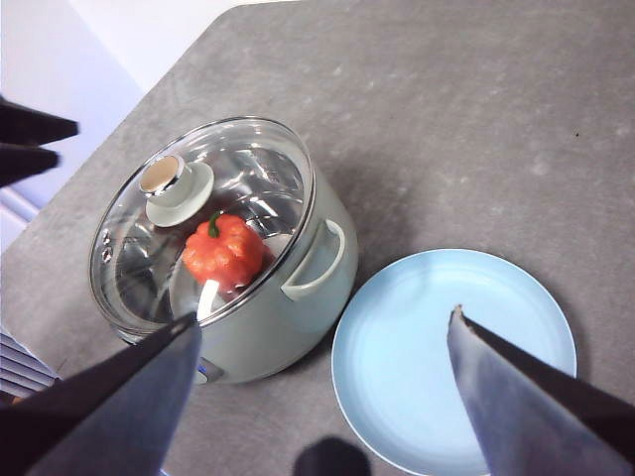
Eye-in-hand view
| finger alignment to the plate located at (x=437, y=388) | 10 centimeters to the right, 19 centimeters down. |
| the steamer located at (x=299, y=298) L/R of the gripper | Left. |
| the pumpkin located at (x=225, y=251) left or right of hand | Left. |
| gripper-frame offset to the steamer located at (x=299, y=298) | 2 centimeters to the left, 11 centimeters down, 21 centimeters forward. |
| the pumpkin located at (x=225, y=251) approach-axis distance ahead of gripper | 28 centimeters. |
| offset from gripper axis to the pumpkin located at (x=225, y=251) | 10 centimeters to the left, 10 centimeters down. |
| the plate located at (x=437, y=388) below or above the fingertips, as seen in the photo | Below. |
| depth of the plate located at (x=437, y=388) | 39 centimeters. |
